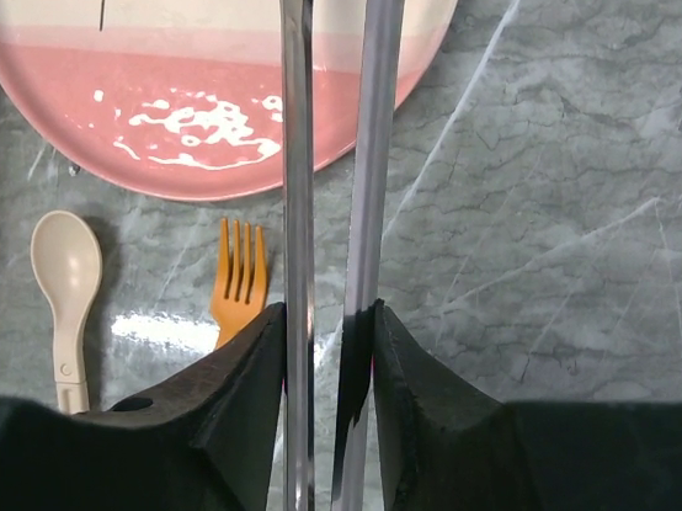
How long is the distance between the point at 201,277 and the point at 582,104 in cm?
17.2

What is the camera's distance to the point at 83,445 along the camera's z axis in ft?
0.130

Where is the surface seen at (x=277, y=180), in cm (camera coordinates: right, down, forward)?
(-2.5, -3.0, 19.3)

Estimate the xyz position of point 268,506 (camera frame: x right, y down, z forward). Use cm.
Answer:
(-1.6, 5.4, 10.4)

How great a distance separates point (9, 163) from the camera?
0.736ft

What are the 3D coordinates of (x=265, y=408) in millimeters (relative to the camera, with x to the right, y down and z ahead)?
(-16, 32, 100)

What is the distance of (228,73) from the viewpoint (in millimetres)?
199

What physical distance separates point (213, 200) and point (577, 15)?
0.159 meters

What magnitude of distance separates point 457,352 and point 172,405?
5.73 inches

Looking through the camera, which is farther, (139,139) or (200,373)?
(139,139)

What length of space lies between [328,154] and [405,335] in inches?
3.72

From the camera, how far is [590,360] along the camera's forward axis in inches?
7.53

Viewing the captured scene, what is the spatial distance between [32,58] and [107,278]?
0.331 feet

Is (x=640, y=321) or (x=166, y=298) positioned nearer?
(x=640, y=321)

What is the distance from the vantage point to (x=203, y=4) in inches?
7.81

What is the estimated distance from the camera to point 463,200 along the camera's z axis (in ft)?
0.640

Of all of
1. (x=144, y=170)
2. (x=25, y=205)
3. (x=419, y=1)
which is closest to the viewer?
(x=419, y=1)

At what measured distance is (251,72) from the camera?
197 millimetres

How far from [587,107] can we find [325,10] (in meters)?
0.109

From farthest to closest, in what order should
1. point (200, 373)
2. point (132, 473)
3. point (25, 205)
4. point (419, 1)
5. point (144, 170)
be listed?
point (25, 205)
point (144, 170)
point (419, 1)
point (200, 373)
point (132, 473)

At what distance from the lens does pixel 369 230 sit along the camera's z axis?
13.8cm

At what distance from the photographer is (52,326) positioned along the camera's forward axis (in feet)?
0.743

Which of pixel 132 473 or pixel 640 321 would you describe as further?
pixel 640 321
